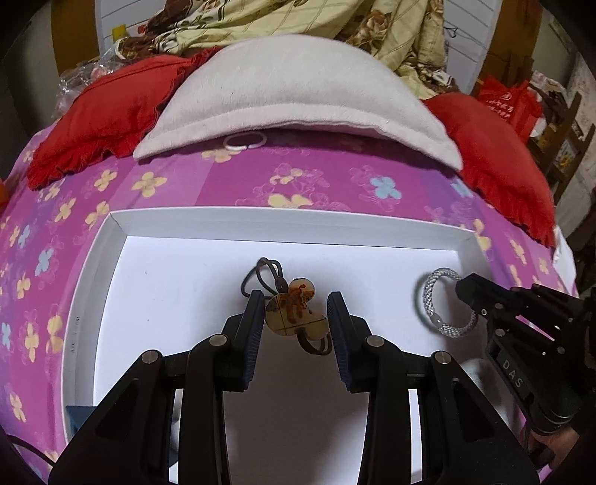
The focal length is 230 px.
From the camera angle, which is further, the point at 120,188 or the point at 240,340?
the point at 120,188

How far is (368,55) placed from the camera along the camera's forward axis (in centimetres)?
26.0

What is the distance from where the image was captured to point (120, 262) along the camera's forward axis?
0.159 m

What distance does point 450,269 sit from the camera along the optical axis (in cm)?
17.4

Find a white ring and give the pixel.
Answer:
(243, 141)

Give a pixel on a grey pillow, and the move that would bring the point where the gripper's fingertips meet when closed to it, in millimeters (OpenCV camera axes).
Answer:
[291, 93], offset (-4, -196, 78)

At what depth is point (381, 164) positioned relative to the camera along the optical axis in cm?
26.3

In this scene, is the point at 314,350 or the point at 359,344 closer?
the point at 359,344

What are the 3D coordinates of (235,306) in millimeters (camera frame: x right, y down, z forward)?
(-41, 43, 153)

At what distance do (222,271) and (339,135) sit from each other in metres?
0.241

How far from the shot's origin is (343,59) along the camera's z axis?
21.9 centimetres

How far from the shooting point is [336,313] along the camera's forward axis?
98mm

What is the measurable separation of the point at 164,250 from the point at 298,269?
112 mm

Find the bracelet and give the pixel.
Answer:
(434, 298)

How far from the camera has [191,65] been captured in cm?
22.9

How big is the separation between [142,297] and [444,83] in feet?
3.519

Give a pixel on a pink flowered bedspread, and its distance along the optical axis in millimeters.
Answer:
(186, 179), 219 millimeters

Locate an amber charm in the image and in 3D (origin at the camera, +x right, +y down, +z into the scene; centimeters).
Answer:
(293, 312), at (-0.1, 4.5, 14.9)

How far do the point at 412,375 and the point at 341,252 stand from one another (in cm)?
12.9

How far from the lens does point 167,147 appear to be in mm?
219

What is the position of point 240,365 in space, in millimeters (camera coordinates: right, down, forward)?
(-19, 43, 71)

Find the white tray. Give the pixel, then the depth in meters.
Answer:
(282,224), 0.171 meters

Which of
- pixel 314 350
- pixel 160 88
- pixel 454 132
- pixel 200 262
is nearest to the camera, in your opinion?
pixel 314 350
